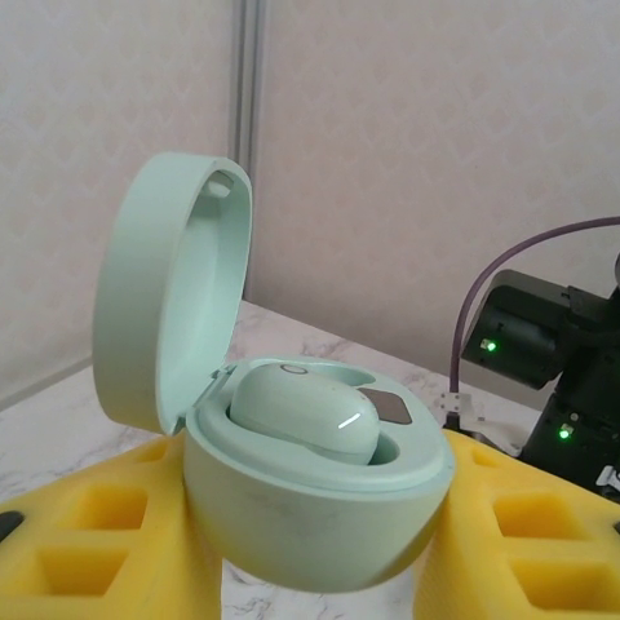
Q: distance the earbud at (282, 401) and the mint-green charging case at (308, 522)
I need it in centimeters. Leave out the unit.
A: 1.8
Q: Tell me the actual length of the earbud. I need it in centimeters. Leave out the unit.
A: 2.3
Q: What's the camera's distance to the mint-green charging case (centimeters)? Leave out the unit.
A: 6.7
